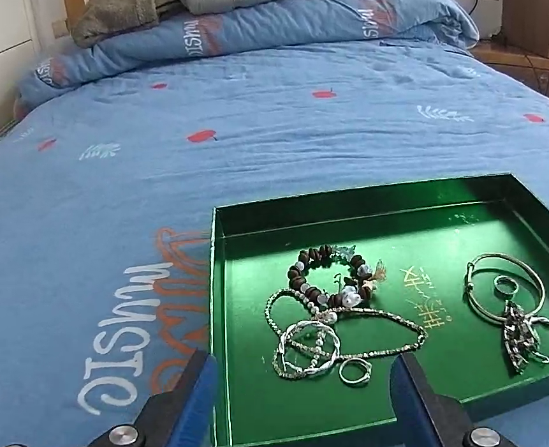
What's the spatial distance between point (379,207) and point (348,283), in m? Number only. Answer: 0.102
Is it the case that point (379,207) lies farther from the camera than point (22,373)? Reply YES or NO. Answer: YES
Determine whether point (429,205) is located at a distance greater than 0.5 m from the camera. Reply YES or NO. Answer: NO
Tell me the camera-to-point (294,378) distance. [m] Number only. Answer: 0.232
